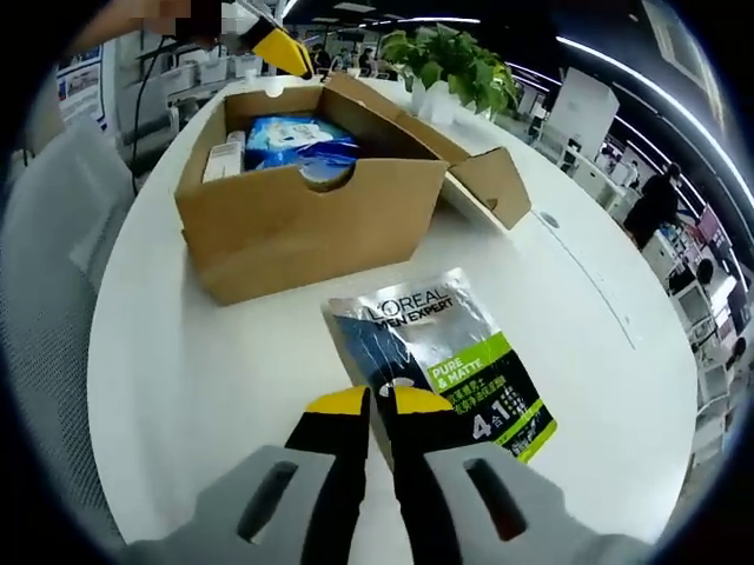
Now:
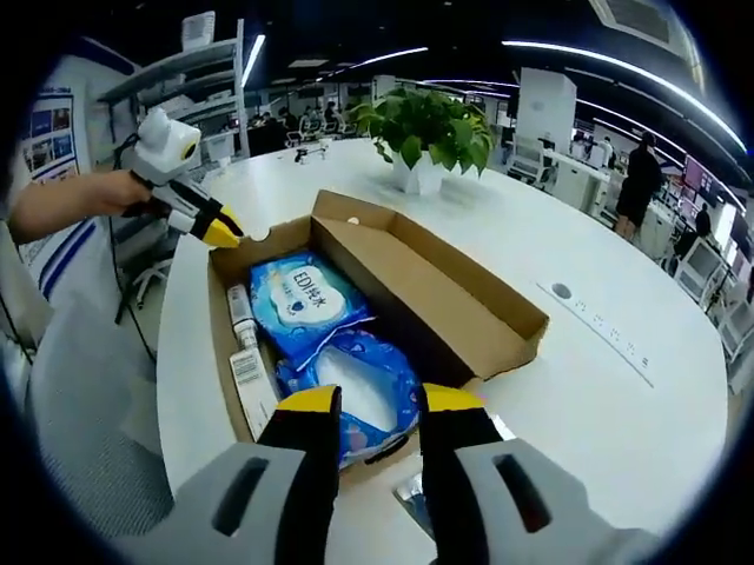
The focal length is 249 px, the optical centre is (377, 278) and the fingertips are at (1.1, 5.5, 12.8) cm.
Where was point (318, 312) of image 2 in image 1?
[306, 141]
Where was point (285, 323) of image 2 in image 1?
[273, 146]
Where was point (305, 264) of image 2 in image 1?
[307, 122]
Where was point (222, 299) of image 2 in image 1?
[221, 135]
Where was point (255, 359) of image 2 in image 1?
[235, 146]
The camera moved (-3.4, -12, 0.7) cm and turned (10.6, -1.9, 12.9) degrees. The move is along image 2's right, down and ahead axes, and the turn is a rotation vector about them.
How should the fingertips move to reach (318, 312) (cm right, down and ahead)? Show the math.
Same point in image 1: (306, 141)
Lens distortion: too large to triangulate
Estimated depth: about 25.4 cm
Right of the camera: about -6.2 cm
Down from the camera: about 3.6 cm
Offset = (right, down, depth) - fingertips = (-6.2, 3.6, 25.4) - (1.1, 5.5, 12.8) = (-7.3, -1.9, 12.6) cm
Between the fingers? no
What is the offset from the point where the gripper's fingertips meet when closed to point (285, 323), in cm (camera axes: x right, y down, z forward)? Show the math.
Same point in image 1: (273, 146)
Lens distortion: too large to triangulate
Estimated depth: about 24.8 cm
Right of the camera: about -9.8 cm
Down from the camera: about 4.8 cm
Offset = (right, down, depth) - fingertips = (-9.8, 4.8, 24.8) - (1.1, 5.5, 12.8) = (-10.9, -0.7, 12.0) cm
Between the fingers? no
